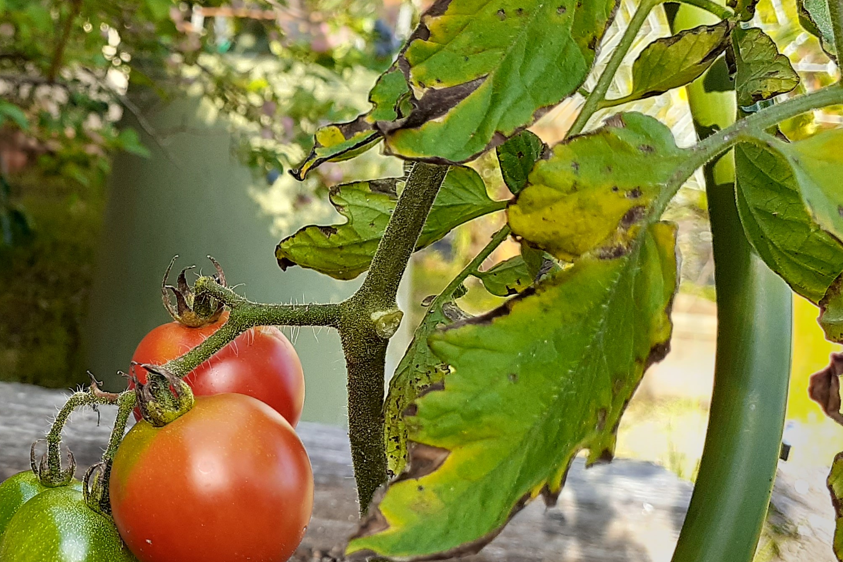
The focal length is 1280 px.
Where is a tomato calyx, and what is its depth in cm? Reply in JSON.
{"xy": [191, 300], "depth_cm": 22.6}
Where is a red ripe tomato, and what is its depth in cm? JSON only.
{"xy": [212, 493], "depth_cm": 19.9}
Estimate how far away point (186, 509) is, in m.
0.198
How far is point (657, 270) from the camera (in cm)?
15.6
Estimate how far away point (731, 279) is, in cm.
21.1
